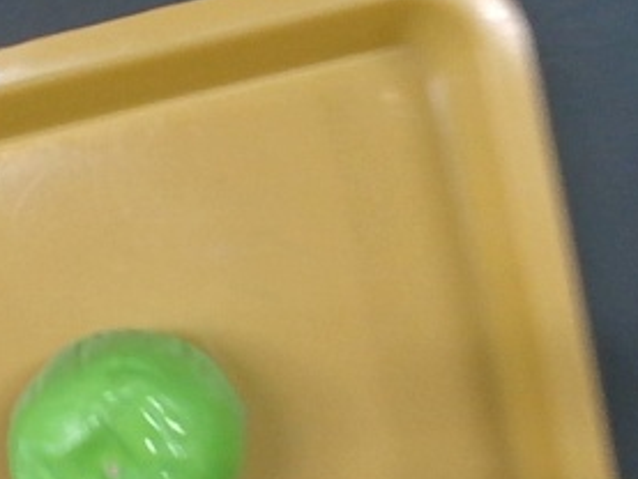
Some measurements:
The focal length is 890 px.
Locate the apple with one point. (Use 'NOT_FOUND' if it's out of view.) (125, 445)
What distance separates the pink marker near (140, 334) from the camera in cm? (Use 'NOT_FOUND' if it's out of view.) NOT_FOUND
